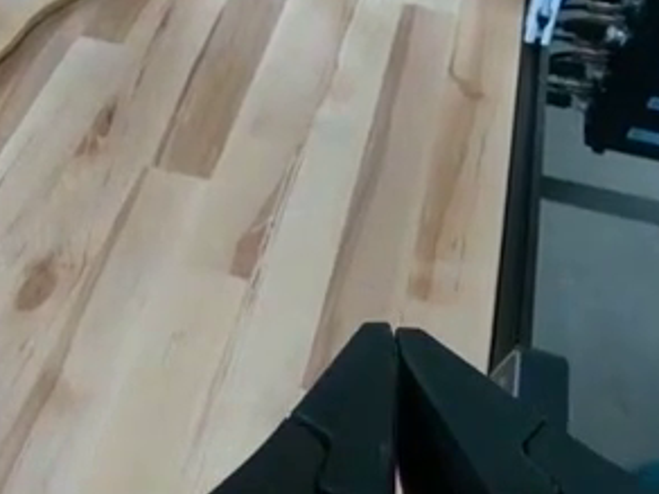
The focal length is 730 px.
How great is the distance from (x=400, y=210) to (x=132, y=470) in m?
0.218

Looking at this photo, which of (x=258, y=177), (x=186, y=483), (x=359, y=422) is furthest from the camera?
(x=258, y=177)

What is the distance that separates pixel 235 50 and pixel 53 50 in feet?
0.423

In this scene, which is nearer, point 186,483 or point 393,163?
point 186,483

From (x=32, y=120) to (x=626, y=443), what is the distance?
1.152 m

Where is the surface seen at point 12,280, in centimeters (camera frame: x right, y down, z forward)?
(-17.7, 1.9, 40.3)

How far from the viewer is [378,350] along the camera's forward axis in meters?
0.094

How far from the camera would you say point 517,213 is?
0.464 meters

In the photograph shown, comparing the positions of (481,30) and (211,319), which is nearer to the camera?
(211,319)

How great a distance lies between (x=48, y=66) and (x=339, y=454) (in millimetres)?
498

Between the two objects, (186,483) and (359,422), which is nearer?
(359,422)

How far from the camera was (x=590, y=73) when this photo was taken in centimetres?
71.4

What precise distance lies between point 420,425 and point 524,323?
1.139ft

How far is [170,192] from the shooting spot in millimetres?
448

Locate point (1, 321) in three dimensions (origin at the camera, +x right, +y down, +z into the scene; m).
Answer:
(-0.176, 0.040, 0.388)

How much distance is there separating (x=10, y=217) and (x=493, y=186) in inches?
11.78

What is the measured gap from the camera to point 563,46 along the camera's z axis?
0.688 meters

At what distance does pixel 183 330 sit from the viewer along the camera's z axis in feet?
1.298

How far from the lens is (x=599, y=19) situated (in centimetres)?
66.2

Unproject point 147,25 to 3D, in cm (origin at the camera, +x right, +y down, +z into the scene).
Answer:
(-13.4, -16.3, 53.4)

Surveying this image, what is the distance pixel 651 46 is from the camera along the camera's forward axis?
2.136 ft

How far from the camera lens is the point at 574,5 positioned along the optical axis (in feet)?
2.153

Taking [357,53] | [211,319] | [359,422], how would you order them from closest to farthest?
1. [359,422]
2. [211,319]
3. [357,53]
